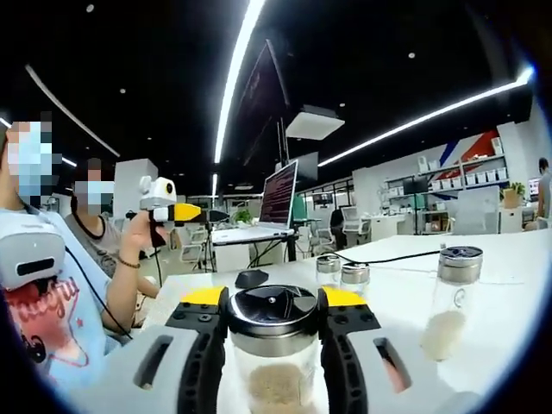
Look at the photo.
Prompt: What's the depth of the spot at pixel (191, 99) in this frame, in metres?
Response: 2.36 metres

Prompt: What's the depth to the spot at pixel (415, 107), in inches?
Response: 93 inches

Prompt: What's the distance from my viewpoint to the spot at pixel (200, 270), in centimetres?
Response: 235 centimetres

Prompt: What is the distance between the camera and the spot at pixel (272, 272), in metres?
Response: 0.53 metres

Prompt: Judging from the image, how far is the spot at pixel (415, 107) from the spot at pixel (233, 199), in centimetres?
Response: 548 centimetres

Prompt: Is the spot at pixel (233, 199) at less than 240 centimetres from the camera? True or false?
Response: false

